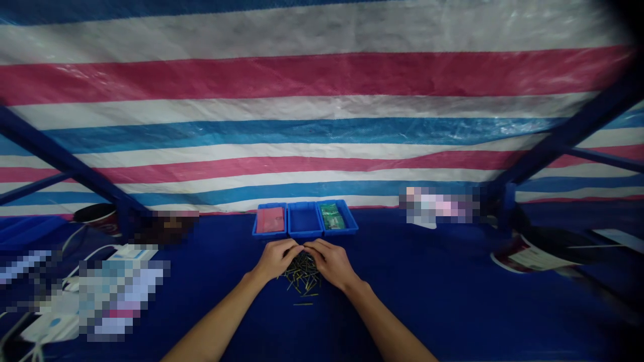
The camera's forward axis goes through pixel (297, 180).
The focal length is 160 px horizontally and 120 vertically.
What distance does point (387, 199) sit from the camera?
0.551 meters

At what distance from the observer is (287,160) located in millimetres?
463

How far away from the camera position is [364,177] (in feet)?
1.646

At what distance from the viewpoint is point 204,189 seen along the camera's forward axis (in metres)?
0.491

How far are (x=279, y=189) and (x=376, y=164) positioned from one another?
31.2cm

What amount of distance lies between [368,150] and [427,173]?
24.5 cm

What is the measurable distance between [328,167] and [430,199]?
309 millimetres

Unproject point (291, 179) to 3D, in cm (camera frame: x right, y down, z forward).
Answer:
(-2.1, -0.3, 52.7)

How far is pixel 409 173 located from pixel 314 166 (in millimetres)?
299

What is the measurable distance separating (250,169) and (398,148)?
0.409 meters

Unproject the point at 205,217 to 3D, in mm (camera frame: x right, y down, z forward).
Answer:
(-350, 186, 596)

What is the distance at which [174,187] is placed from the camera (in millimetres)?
477

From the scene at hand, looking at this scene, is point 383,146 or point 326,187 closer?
point 383,146

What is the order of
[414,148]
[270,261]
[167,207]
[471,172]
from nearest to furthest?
[270,261] → [414,148] → [471,172] → [167,207]

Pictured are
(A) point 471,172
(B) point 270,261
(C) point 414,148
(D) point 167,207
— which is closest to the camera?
(B) point 270,261

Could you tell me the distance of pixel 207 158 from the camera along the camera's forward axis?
0.438 metres

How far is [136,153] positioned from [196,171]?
140 millimetres

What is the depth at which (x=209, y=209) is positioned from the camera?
1.837 ft

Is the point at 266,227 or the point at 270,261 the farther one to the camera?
the point at 266,227

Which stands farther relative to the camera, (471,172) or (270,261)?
(471,172)

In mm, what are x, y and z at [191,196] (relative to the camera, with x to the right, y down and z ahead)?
(-342, 67, 504)

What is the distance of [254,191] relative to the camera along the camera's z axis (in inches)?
20.86

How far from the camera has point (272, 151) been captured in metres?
0.434
